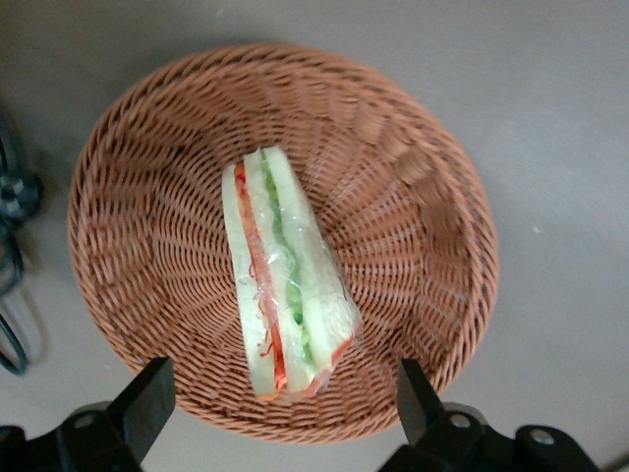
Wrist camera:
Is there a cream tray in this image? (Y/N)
N

Say which is nearer to the lens: the sandwich or the point at column 212, row 436. Answer N/A if you can't see it.
the sandwich

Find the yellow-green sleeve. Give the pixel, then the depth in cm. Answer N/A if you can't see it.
N/A

